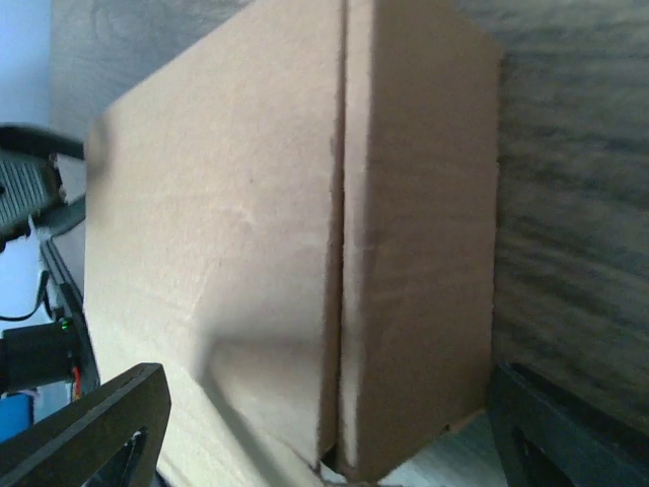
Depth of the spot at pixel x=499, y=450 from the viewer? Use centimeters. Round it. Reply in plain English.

9 centimetres, roughly.

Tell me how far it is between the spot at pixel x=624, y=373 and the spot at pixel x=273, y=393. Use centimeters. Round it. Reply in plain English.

Straight line: 7 centimetres.

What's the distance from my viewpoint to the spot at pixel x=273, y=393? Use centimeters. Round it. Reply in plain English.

I'd estimate 8 centimetres.

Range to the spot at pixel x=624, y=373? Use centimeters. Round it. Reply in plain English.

The camera is 8 centimetres from the spot at pixel x=624, y=373.

